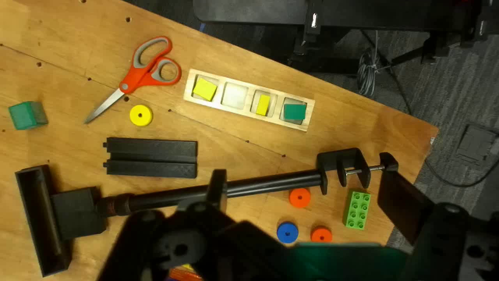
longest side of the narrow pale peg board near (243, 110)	21.7cm.
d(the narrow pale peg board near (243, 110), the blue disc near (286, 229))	22.0cm.
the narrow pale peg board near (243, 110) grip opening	5.5cm.
